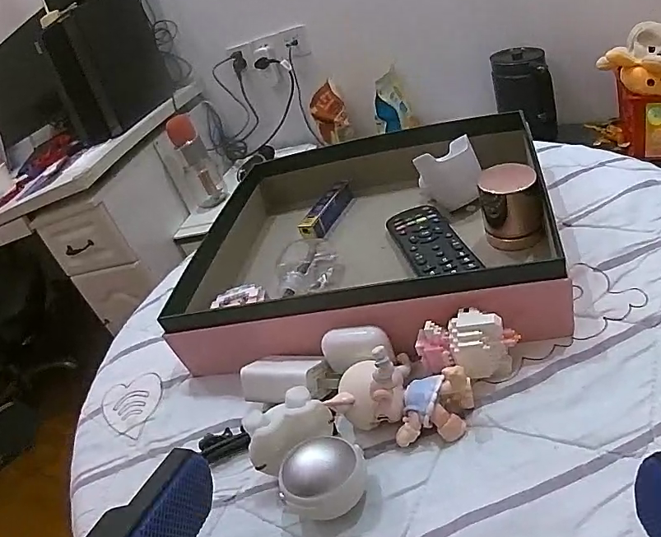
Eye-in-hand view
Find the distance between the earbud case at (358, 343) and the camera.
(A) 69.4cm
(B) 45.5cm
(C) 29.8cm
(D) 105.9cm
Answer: (C) 29.8cm
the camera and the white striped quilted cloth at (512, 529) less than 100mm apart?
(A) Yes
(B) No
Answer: (B) No
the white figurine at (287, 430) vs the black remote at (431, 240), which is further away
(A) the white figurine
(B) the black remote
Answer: (B) the black remote
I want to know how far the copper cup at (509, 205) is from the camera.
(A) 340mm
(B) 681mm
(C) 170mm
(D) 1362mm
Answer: (A) 340mm
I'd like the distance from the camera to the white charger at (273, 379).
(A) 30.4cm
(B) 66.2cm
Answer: (A) 30.4cm
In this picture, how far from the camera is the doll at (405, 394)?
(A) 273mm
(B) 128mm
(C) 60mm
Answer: (A) 273mm
